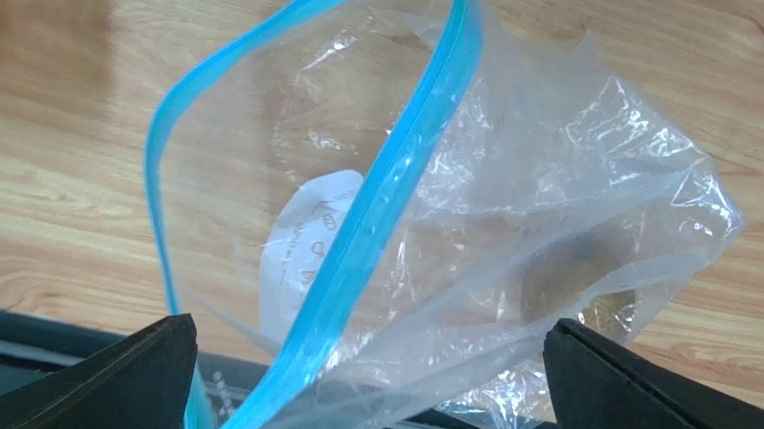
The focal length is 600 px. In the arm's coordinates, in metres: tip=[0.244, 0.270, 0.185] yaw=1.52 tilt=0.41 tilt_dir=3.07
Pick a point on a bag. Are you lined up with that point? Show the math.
Bag: at (502, 206)
Where the gripper would land: (365, 300)
Error right in the picture ~ 0.069 m
Error up in the picture ~ -0.032 m (measured parallel to the ground, though from here the point appears above the landing spot)
Picture right, in the arm's axes = (cos(yaw), sin(yaw)) = (cos(1.52), sin(1.52)) = (0.051, 0.999)
Picture up, in the arm's axes = (-sin(yaw), cos(yaw)) = (-0.999, 0.051)
Move = error right * picture right + error up * picture up = 0.069 * (0.051, 0.999) + (-0.032) * (-0.999, 0.051) = (0.035, 0.067) m
Target = tip + move = (0.244, 0.270) + (0.035, 0.067) = (0.279, 0.337) m
Distance to move = sqrt(0.035**2 + 0.067**2) = 0.076 m
Lined up (within 0.02 m)? 0.076 >= 0.02, so no
